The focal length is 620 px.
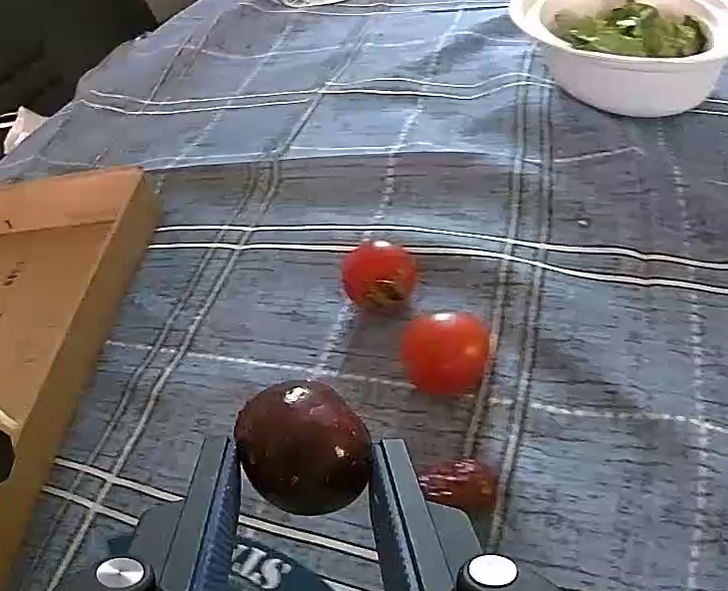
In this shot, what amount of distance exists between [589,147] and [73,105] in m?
0.438

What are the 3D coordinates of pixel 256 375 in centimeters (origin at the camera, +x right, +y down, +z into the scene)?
(-4.6, 3.5, 26.0)

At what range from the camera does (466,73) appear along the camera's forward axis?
397mm

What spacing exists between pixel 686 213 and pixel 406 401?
0.161 meters

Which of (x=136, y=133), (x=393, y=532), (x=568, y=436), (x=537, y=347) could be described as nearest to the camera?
(x=393, y=532)

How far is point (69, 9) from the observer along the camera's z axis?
1121 mm

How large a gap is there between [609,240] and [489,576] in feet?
0.738

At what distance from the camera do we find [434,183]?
31.9 centimetres

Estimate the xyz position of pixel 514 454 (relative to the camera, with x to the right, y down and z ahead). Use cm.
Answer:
(5.4, 5.6, 21.0)

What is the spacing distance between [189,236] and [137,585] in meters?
0.291

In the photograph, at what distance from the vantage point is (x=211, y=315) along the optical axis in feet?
0.959

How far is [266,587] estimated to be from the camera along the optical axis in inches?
7.61

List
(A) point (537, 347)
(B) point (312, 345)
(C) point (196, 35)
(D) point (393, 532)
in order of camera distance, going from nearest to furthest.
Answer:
(D) point (393, 532), (A) point (537, 347), (B) point (312, 345), (C) point (196, 35)

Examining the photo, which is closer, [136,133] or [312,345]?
[312,345]

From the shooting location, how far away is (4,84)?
1.051 m

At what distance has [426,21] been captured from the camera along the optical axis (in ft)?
1.549

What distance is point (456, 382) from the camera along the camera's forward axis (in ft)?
0.739

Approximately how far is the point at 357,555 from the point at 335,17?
47.1 cm

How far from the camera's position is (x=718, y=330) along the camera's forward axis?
0.223m

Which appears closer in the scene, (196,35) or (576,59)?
(576,59)

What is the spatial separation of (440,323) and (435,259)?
6.2 cm

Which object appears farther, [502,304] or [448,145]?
[448,145]

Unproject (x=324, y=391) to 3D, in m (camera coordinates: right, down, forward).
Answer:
(-0.008, 0.020, 0.128)
